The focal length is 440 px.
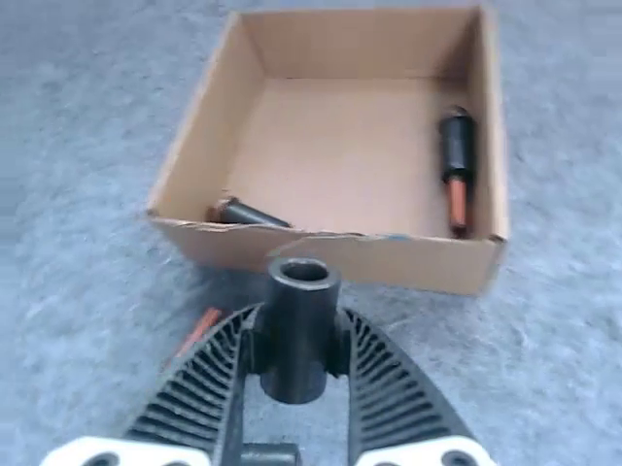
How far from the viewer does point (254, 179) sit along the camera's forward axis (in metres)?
0.262

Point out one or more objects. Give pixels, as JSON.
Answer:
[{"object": "black sleeve", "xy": [302, 282]}]

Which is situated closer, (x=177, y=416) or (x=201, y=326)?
(x=177, y=416)

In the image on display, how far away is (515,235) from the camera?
0.721 feet

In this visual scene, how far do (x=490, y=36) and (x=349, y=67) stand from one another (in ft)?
0.307

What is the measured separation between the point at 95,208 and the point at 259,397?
0.535ft

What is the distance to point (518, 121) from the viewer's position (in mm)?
258

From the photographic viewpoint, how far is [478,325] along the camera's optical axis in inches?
7.82

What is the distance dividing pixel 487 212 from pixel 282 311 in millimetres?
115

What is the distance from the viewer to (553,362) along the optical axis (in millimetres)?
186

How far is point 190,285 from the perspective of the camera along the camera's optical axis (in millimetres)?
232

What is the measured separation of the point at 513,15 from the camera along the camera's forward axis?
309mm

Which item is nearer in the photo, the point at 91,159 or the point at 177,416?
the point at 177,416

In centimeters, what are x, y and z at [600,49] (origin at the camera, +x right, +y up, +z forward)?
(17.8, 11.8, 28.0)

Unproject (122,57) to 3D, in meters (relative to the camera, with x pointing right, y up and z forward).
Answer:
(-0.162, 0.143, 0.359)

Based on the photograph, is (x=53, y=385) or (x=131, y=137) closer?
(x=53, y=385)

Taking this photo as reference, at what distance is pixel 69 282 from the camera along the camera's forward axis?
245mm

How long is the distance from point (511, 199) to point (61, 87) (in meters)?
0.342
